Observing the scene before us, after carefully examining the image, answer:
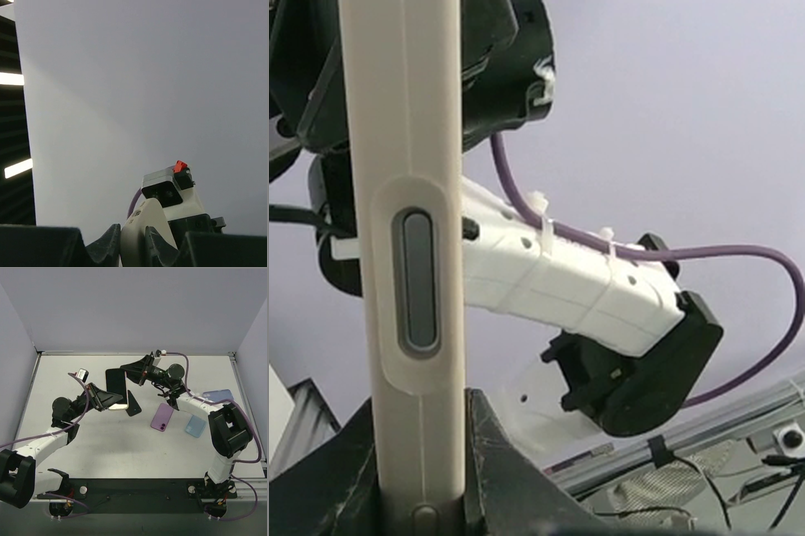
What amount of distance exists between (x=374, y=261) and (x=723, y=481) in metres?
0.882

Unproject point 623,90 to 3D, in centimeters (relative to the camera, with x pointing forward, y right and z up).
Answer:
(80.1, 9.9, 20.8)

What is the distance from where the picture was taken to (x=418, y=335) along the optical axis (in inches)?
2.99

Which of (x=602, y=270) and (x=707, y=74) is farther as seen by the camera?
(x=707, y=74)

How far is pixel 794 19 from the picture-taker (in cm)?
81.1

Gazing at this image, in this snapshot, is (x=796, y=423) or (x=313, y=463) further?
(x=796, y=423)

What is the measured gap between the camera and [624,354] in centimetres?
46.0

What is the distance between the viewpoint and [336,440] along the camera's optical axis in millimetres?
101

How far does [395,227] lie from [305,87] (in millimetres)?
160

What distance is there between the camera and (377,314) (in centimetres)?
7.5

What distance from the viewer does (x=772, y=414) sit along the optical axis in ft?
2.945

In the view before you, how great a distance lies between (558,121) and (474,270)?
0.472m

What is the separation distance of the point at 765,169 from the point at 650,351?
0.483 m

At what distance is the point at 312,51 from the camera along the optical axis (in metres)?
0.202

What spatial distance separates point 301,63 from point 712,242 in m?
0.734

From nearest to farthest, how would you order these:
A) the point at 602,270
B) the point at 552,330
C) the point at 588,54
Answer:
1. the point at 602,270
2. the point at 588,54
3. the point at 552,330

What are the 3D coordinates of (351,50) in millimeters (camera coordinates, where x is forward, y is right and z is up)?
(65, -19, 22)

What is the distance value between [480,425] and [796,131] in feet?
2.720

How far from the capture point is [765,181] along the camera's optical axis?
862mm

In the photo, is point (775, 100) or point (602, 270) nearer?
point (602, 270)

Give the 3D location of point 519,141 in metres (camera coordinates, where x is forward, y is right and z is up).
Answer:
(0.797, -0.023, 0.152)

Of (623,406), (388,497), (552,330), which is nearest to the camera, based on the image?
(388,497)

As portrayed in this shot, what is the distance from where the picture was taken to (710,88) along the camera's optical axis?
818 mm
